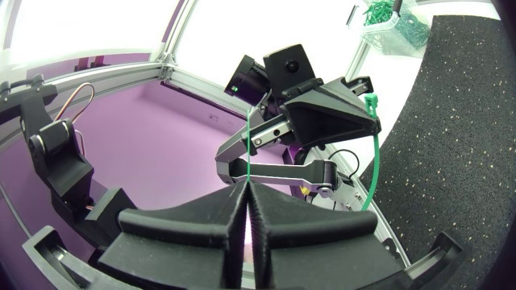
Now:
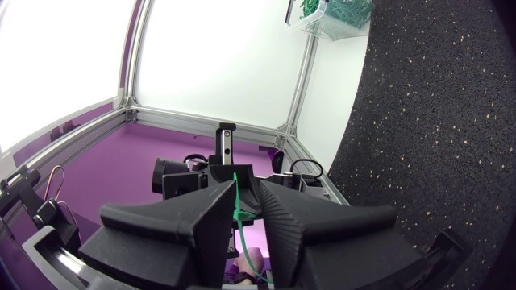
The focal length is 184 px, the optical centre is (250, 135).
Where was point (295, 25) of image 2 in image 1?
[357, 29]
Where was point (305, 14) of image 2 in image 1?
[370, 22]
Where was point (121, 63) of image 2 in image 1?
[170, 17]
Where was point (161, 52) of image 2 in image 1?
[214, 18]
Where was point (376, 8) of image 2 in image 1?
[433, 36]
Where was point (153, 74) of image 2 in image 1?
[200, 37]
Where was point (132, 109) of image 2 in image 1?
[168, 66]
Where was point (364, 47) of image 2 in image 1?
[417, 67]
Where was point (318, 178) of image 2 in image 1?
[351, 179]
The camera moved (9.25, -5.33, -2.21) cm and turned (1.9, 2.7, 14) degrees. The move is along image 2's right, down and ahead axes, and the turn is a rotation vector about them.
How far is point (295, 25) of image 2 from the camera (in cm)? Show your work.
Match in image 1: (357, 29)
Lens distortion: too large to triangulate
Estimated depth: about 46.1 cm
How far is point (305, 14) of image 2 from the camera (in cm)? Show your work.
Match in image 1: (370, 22)
Lens distortion: too large to triangulate
Estimated depth: about 47.4 cm
